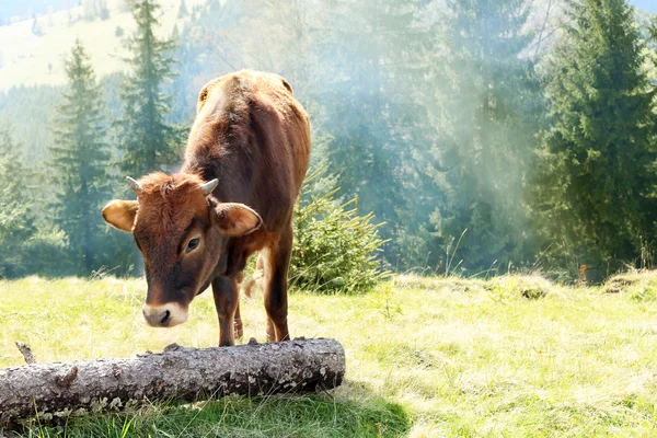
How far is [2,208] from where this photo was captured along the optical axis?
35.5m

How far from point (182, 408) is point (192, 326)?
260 centimetres

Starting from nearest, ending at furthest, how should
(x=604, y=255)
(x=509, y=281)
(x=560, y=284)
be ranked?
(x=509, y=281)
(x=560, y=284)
(x=604, y=255)

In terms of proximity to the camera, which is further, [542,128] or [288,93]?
[542,128]

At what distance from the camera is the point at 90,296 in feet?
24.9

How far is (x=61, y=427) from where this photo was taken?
11.1ft

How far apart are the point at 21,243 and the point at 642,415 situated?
34833 millimetres

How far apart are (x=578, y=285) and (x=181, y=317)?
9.12 m

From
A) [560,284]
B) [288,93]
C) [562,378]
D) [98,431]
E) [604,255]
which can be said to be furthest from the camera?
[604,255]

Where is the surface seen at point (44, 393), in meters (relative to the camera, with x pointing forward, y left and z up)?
(3.28, 1.36, -0.83)

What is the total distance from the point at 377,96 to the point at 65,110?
17267 mm

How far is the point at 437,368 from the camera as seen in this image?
511cm

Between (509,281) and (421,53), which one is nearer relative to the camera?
(509,281)

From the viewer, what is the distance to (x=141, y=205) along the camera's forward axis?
3957 millimetres

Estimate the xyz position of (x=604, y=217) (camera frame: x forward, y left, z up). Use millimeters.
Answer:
(26062, -10489, 62)

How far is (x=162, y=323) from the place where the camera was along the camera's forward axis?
3.77 metres

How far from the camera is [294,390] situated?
4.06 metres

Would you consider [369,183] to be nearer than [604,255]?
No

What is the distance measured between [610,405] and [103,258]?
31.7 meters

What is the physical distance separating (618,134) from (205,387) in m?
26.1

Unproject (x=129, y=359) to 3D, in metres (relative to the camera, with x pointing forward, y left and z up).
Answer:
(3.60, 1.04, -0.74)

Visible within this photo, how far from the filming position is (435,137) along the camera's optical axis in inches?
1340

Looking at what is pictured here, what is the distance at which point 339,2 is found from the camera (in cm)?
3484
